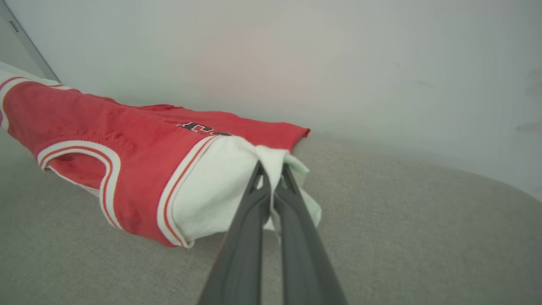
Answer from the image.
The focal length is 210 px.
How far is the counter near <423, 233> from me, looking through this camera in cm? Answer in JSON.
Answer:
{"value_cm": 22.8}
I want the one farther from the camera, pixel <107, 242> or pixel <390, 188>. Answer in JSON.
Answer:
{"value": "pixel <390, 188>"}
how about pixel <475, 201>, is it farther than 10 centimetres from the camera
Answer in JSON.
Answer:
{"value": true}
